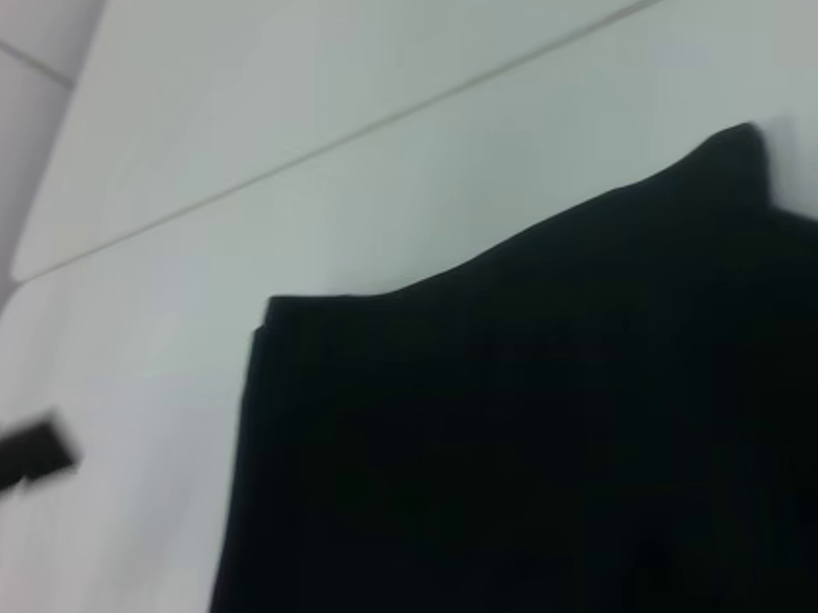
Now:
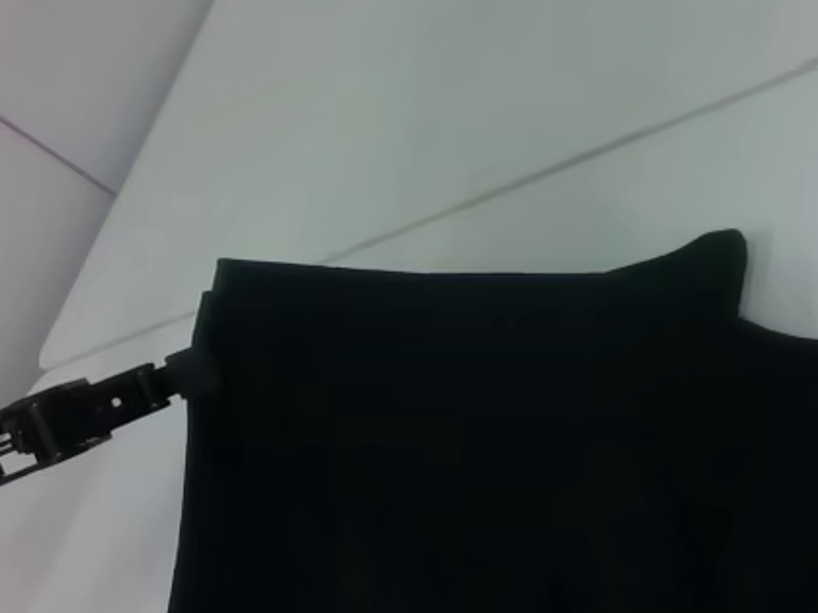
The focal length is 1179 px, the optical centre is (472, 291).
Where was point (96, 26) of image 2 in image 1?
out of view
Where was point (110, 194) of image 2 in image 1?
[66, 84]
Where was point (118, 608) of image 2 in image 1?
[135, 549]
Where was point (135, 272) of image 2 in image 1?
[106, 170]
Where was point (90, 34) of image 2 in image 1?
out of view
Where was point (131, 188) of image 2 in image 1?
[89, 75]
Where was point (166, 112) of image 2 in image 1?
out of view
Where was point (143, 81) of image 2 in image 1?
out of view
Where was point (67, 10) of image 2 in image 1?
out of view
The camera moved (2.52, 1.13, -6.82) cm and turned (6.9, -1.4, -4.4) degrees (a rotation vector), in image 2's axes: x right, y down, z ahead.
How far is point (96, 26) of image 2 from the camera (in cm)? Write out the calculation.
Match in image 1: out of view, so can't triangulate
Depth ≈ 103.0 cm
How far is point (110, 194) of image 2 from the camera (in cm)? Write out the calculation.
Match in image 1: (66, 84)
Lens distortion: small
With the camera's turn undone = (66, 84) rotated by (-6.9, 1.4, 4.4) degrees = (115, 200)
Parallax in y = 200 - 194 = 6 px, too small to triangulate
Depth ≈ 102.4 cm
